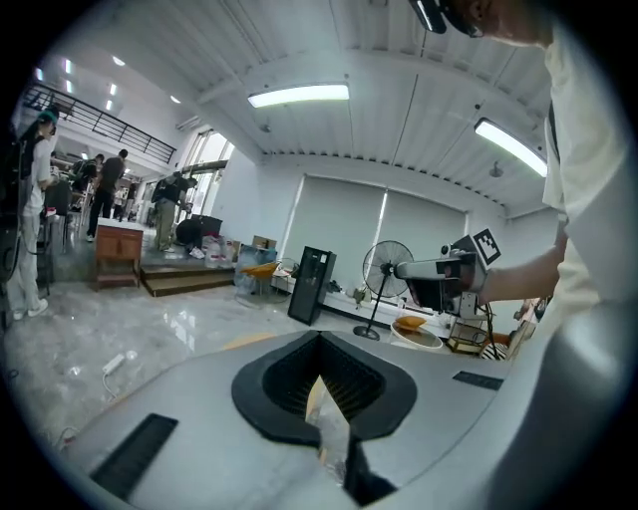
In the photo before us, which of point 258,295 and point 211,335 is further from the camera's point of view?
point 258,295

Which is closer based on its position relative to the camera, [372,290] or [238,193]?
[372,290]

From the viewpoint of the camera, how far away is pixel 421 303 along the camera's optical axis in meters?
0.242

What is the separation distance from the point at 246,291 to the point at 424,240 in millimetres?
3451

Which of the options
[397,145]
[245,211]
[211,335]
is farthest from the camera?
[245,211]

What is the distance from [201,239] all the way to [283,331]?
8.623 feet

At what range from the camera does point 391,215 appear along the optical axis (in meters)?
2.736

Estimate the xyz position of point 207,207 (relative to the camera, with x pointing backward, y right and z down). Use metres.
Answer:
(-4.159, -3.669, -1.529)

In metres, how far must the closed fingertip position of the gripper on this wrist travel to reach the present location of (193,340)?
1.650

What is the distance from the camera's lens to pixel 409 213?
2.647 metres

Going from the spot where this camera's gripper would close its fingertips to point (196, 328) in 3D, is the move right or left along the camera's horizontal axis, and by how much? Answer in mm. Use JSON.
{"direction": "left", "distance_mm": 1260}

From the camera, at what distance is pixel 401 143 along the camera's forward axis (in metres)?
1.847

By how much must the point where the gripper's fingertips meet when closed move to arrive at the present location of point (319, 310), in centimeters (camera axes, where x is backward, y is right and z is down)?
(-215.5, -1.9, 82.0)

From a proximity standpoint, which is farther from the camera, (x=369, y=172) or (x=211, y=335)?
(x=369, y=172)

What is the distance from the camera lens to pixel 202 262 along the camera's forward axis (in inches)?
101.42

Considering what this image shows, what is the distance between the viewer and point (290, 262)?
3.156 metres

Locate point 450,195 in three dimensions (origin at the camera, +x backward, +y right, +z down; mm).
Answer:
(-2287, 2518, -1140)

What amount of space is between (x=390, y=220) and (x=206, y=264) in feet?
12.045

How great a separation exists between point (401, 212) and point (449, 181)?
1179 millimetres

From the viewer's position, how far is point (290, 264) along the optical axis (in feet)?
10.354

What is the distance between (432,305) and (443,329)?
3196 millimetres

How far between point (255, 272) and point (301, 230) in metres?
1.448

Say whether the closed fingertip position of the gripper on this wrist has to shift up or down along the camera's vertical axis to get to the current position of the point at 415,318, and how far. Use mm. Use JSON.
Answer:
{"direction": "down", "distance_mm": 736}

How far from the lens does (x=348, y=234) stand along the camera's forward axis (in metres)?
2.912

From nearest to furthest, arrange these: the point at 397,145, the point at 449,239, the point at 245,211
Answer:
the point at 397,145, the point at 449,239, the point at 245,211

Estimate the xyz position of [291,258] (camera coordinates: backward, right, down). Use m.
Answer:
(-3.172, -0.608, 0.089)

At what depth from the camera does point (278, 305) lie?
243.7 cm
